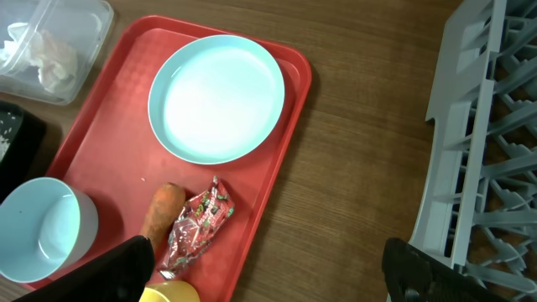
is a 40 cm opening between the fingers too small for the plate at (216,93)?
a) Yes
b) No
b
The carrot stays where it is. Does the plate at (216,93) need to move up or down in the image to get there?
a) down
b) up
a
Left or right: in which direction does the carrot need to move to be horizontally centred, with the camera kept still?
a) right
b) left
a
